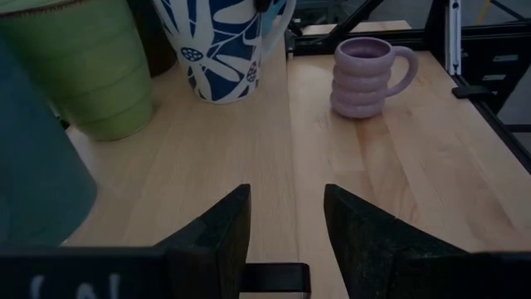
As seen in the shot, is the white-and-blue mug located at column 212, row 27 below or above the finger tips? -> above
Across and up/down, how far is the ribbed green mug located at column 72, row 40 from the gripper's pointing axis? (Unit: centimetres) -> left by 12.8 cm and up by 6.4 cm
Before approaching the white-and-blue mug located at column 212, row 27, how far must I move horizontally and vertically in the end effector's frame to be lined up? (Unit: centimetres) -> left by 5.1 cm and up by 7.4 cm
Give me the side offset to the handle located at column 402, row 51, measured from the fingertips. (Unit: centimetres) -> right by 19.1 cm
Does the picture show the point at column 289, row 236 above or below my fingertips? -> below
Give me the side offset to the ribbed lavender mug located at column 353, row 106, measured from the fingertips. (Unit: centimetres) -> right by 12.3 cm
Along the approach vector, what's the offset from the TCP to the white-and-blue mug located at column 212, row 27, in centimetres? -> 12.0 cm
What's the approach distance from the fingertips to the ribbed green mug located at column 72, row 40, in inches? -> 3.0 in
